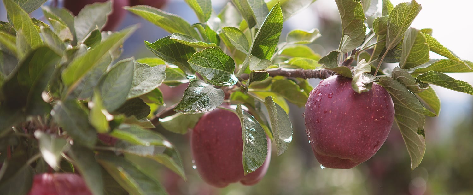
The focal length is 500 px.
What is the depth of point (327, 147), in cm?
48.6
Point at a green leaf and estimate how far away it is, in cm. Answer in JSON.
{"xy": [92, 57], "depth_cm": 36.5}
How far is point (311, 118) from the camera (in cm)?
49.7
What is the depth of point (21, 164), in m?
0.409
